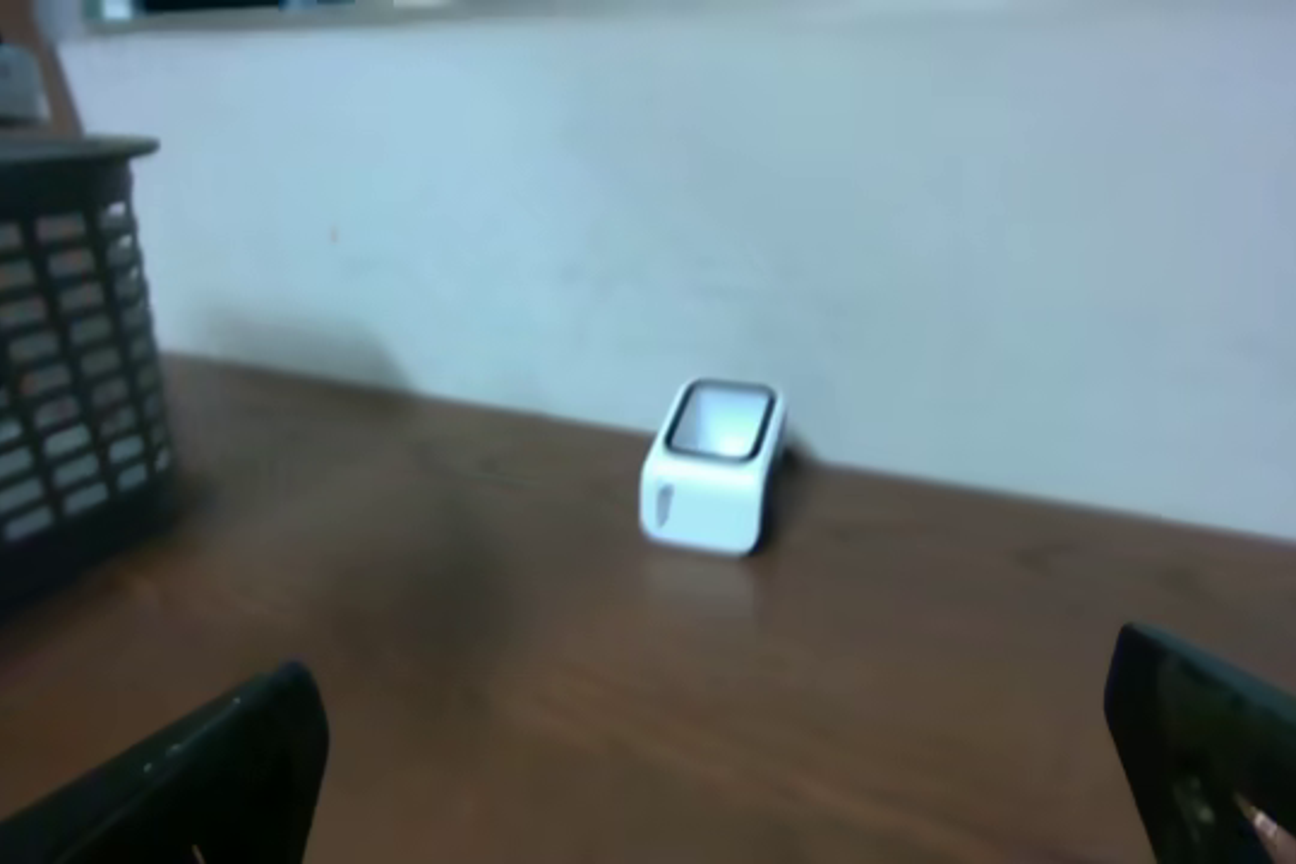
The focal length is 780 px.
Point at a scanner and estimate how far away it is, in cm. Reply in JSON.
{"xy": [718, 464], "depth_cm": 54.8}
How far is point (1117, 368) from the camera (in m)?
0.56
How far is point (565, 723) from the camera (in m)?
0.42
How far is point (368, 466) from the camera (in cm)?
69.0
